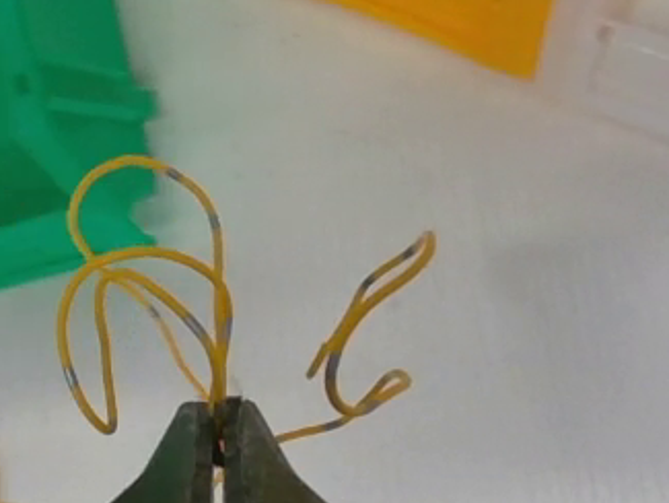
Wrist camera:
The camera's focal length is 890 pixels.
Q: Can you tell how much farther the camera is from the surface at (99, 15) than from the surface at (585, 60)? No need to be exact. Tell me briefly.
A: Approximately 74 mm.
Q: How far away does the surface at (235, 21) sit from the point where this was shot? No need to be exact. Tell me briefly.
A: About 330 mm from the camera.
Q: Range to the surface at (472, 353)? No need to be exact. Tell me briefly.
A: The camera is 307 mm from the surface at (472, 353).
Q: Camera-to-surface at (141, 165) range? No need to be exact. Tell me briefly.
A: It's roughly 326 mm from the lens.
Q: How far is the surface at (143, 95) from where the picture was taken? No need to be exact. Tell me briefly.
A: Around 328 mm.
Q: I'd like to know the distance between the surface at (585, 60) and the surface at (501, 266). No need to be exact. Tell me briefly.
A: They're about 77 mm apart.
